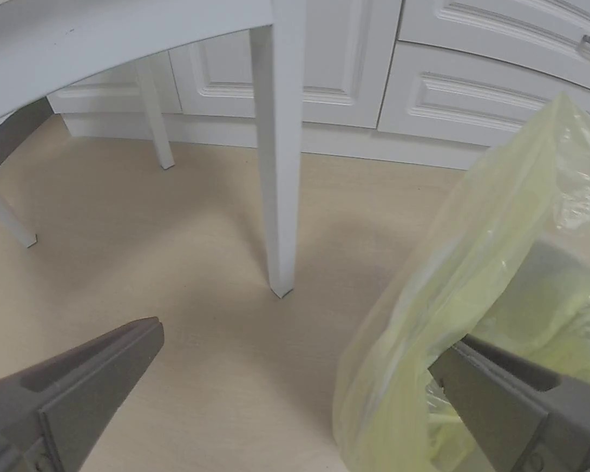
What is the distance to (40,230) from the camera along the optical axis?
44.0 centimetres

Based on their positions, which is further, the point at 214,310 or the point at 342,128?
the point at 342,128

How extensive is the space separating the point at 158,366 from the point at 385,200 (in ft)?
1.518

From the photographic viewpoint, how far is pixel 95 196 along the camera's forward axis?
1.639 ft

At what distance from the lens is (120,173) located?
1.772 feet

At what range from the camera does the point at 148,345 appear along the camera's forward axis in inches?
3.56

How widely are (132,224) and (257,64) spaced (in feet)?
1.395

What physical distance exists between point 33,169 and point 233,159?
0.544 meters

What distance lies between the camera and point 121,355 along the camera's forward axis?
73 millimetres

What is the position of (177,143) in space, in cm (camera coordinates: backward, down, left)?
(-60.2, -21.1, 27.7)

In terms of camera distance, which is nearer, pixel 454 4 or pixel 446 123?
pixel 454 4

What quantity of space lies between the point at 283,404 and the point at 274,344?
0.076 m

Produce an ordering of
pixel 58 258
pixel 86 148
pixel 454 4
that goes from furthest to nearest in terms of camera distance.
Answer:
pixel 86 148, pixel 58 258, pixel 454 4

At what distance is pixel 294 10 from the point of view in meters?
0.123

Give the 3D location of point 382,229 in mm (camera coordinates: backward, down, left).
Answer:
(-480, -9, -152)

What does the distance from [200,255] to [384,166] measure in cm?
41.3

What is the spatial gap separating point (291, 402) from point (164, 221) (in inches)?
13.96

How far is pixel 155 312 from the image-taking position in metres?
0.379

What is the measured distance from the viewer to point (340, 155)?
58.4cm

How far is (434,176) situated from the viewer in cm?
56.1

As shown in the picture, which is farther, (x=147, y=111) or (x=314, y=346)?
(x=147, y=111)

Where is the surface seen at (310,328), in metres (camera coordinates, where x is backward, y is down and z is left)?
(-0.380, 0.127, -0.021)

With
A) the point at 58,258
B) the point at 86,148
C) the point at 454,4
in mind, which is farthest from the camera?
the point at 86,148
